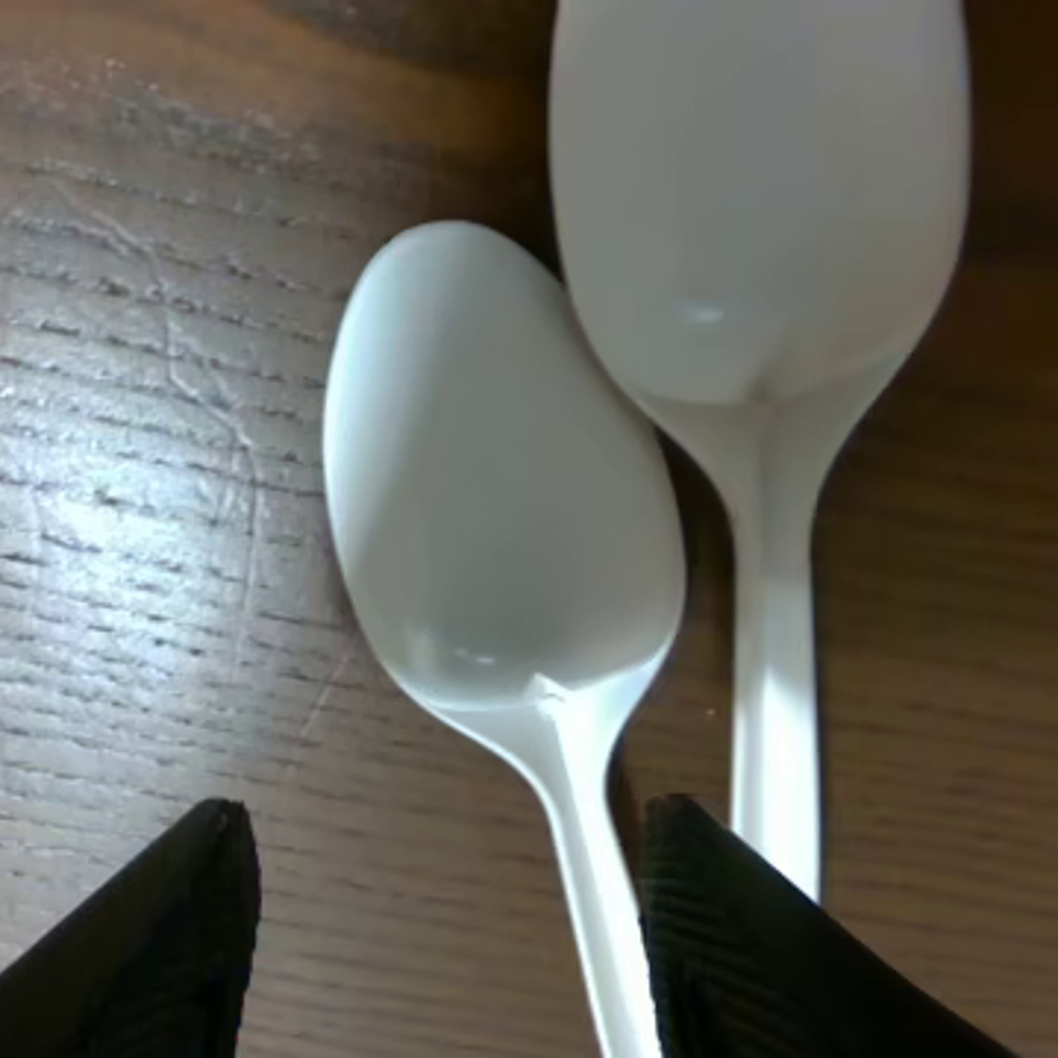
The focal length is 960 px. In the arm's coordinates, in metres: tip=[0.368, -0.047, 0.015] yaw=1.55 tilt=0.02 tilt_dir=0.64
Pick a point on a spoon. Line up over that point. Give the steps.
Spoon: pixel (495, 474)
Where the gripper would land: (429, 722)
Error right in the image ≈ 0.006 m
Error up in the image ≈ 0.033 m
Image right, in the arm's axes = (cos(yaw), sin(yaw)) = (cos(1.55), sin(1.55)) = (0.021, 1.000)
Image up, in the arm's axes = (-sin(yaw), cos(yaw)) = (-1.000, 0.021)
Move = error right × image right + error up × image up = 0.006 × (0.021, 1.000) + 0.033 × (-1.000, 0.021) = (-0.033, 0.007) m
Goal = tip + move = (0.368, -0.047) + (-0.033, 0.007) = (0.335, -0.040) m
Length of the move = √((-0.033)² + 0.007²) = 0.034 m
Lined up already (within 0.02 m)? 0.034 ≥ 0.02, so no
